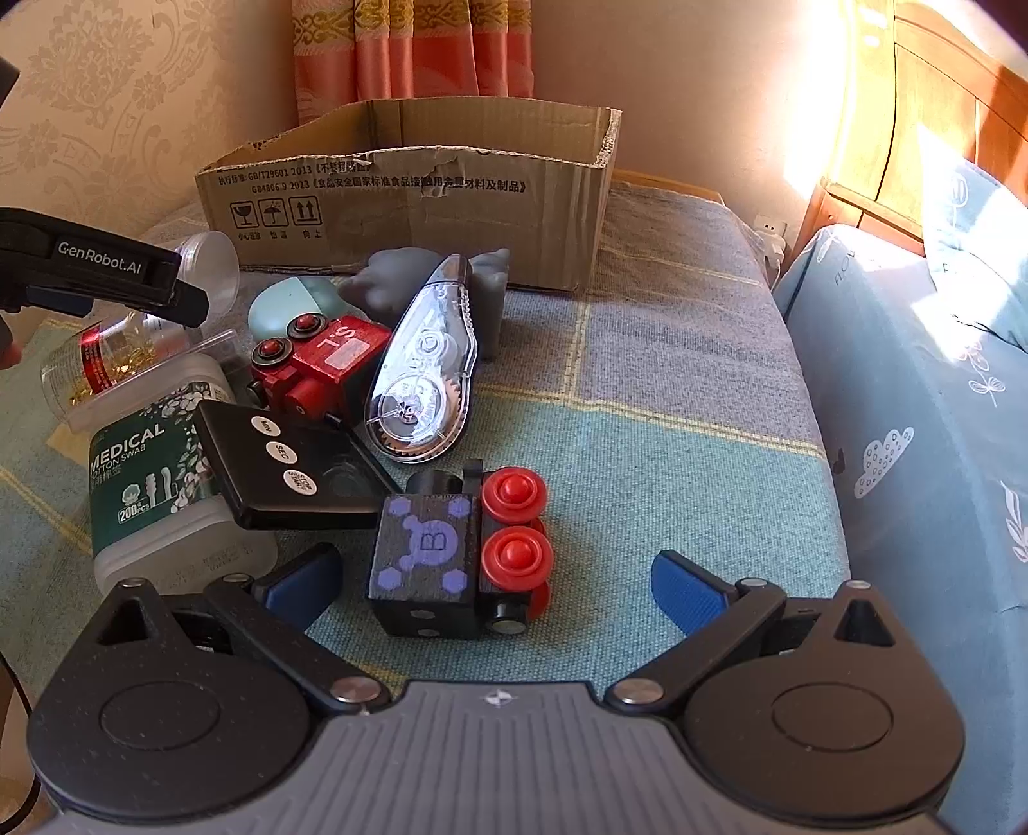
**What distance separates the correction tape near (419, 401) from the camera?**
~18 centimeters

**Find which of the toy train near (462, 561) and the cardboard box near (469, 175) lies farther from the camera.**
The cardboard box

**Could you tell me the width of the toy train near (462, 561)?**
~5 centimeters

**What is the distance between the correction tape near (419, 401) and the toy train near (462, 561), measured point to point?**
~7 centimeters

